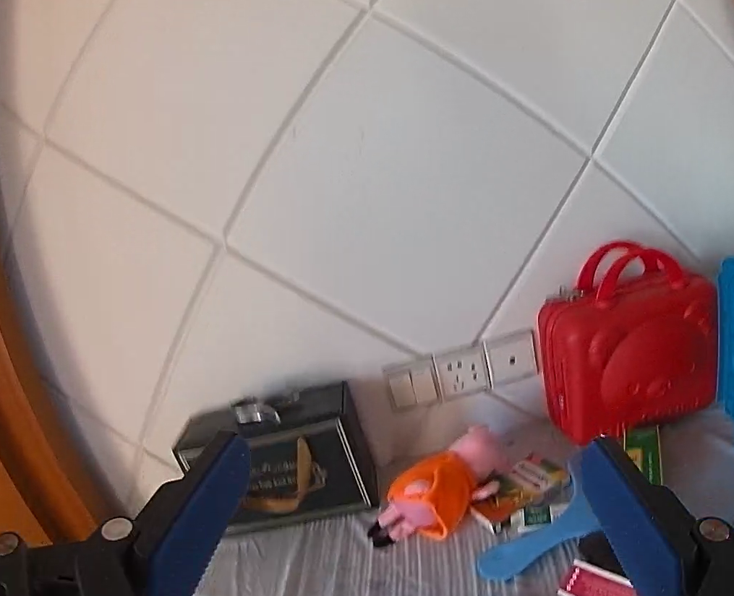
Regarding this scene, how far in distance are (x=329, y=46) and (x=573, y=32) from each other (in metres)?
0.389

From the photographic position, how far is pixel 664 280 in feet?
1.813

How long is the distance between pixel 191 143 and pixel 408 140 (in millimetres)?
327

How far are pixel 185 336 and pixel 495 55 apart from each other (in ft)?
2.146

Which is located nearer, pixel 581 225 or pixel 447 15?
pixel 447 15

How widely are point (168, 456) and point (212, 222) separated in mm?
437

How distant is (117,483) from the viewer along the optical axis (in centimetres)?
75.4

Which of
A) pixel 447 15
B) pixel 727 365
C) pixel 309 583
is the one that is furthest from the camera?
pixel 447 15

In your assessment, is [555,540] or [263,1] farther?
[263,1]

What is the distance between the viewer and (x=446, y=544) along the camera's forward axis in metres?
0.516

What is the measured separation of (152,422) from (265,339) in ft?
0.926

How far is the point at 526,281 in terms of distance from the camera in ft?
2.186

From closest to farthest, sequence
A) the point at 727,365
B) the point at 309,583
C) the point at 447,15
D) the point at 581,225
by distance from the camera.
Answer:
the point at 727,365 < the point at 309,583 < the point at 447,15 < the point at 581,225

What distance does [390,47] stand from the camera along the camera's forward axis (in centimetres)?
58.3

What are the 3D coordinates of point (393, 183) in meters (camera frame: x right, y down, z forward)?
(0.037, -0.167, 0.631)

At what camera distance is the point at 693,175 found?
622 mm

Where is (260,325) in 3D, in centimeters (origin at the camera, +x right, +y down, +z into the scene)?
(-16.5, 4.2, 67.8)

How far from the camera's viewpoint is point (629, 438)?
516 millimetres

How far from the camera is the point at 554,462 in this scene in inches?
23.11

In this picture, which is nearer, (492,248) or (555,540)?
(555,540)

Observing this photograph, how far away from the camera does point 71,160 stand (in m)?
0.609

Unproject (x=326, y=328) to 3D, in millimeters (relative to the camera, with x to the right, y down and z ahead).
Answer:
(-62, 46, 681)

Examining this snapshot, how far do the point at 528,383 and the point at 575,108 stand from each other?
0.460 m
